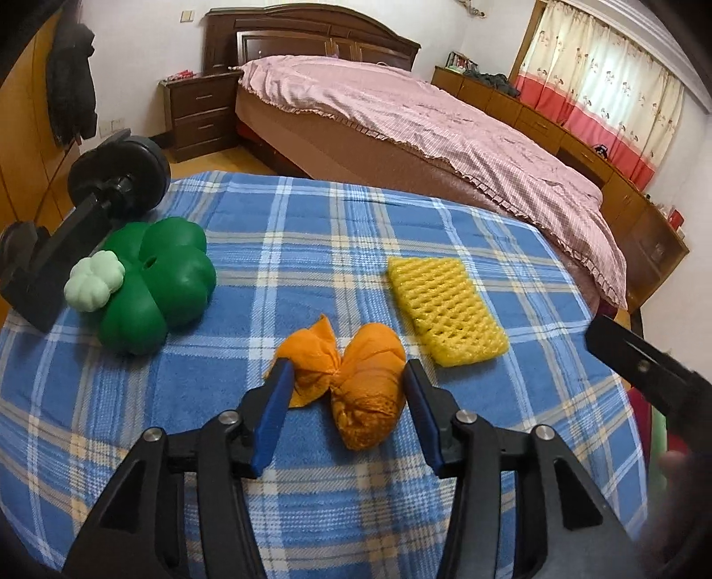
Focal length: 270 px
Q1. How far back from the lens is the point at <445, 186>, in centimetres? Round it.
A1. 65cm

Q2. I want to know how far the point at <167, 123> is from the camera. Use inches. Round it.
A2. 45in

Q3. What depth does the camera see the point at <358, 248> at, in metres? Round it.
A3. 0.19m

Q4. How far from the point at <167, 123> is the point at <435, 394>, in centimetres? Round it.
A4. 193cm

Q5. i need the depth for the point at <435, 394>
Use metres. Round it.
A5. 0.09m

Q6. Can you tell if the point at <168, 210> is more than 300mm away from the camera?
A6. no

